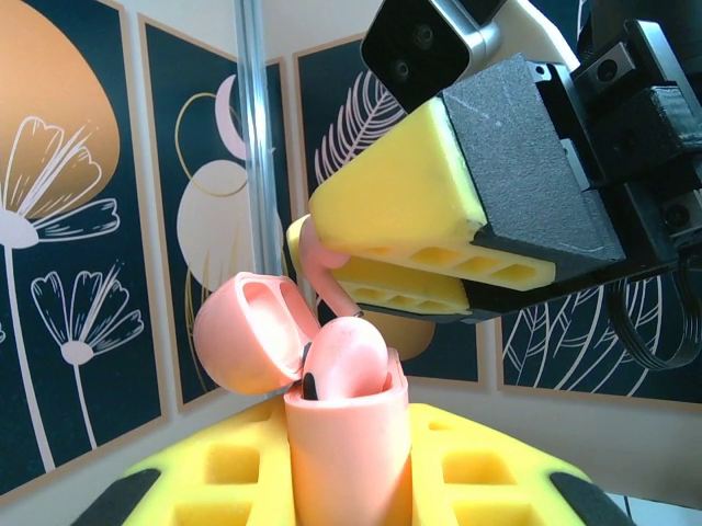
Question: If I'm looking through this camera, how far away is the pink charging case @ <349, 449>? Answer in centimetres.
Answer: Approximately 6.3 cm.

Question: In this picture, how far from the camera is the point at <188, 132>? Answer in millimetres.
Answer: Approximately 736 mm.

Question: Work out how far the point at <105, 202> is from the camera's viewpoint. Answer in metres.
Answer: Approximately 0.602 m.

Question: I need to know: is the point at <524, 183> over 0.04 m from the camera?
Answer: Yes.

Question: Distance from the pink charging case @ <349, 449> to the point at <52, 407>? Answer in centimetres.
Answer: Approximately 61.4 cm.

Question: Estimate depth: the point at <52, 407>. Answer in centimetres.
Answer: Approximately 53.2 cm.

